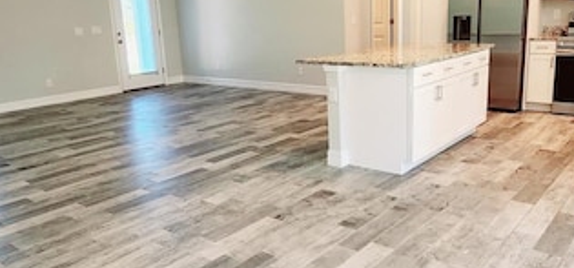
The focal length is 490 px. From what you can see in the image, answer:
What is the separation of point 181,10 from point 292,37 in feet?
8.56

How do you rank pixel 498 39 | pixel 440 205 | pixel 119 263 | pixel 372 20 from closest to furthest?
pixel 119 263 → pixel 440 205 → pixel 498 39 → pixel 372 20

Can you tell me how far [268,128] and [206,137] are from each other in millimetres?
686

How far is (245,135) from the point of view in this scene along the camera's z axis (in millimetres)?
5071

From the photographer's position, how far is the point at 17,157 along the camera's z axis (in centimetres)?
467

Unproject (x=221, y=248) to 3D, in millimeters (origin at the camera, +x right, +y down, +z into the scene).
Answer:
(-350, 619, 2663)

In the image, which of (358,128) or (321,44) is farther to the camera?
(321,44)

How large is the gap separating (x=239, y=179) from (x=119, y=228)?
3.31 feet

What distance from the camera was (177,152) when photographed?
4.58 m

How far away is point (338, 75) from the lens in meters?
3.74

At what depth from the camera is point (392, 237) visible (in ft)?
8.72

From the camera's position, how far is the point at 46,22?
23.9 ft

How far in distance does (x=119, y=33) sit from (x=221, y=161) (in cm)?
493

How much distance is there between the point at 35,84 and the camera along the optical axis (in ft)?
24.1

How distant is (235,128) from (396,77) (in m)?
2.39

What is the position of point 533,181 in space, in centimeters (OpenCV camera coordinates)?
(175, 33, 338)

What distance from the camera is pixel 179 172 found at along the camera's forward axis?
3993 millimetres

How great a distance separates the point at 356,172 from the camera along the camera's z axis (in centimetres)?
376

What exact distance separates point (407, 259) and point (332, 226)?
1.78 ft

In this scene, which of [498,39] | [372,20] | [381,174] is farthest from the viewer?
[372,20]

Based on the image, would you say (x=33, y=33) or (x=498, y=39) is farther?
(x=33, y=33)

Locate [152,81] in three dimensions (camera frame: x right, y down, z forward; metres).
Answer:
(-2.41, -0.96, 8.82)

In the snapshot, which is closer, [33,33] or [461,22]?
[461,22]
